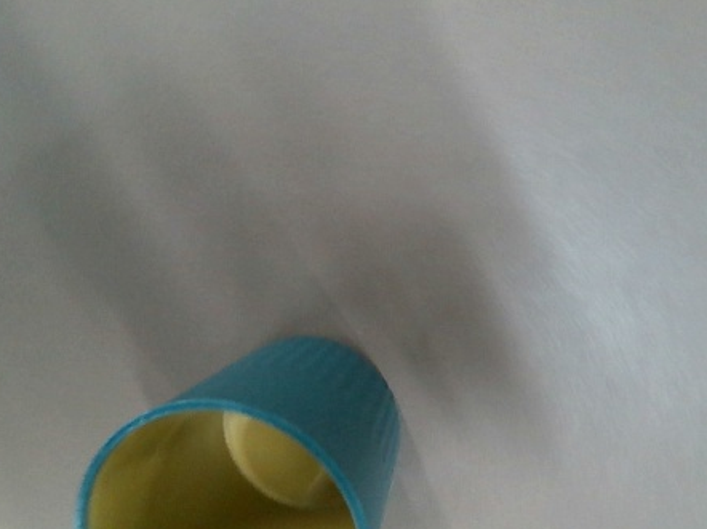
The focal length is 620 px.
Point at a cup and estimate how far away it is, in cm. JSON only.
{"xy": [253, 480], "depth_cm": 24.1}
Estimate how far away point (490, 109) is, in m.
0.221
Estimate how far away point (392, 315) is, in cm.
24.0
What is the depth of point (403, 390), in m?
0.245
